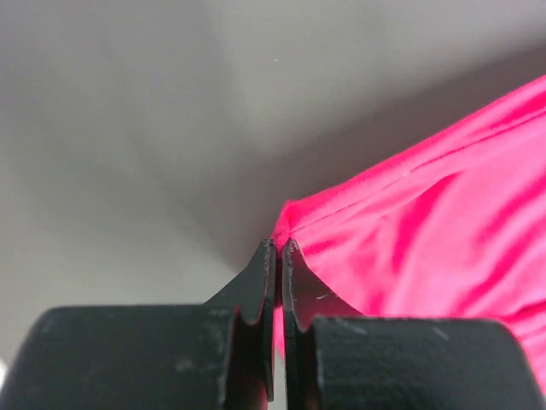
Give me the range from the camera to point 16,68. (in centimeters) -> Measured from the camera, point 16,68 is 18.0 centimeters away.
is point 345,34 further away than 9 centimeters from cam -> yes
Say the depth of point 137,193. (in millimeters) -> The camera is separated from point 137,193 by 206 millimeters.
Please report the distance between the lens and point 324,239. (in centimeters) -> Point 324,239 is at a depth of 18.3 centimeters.
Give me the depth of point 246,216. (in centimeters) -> The distance from the camera to point 246,216 is 21.9 centimeters.
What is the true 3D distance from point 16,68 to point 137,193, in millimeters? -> The real-world distance between point 16,68 and point 137,193 is approximately 91 millimeters.
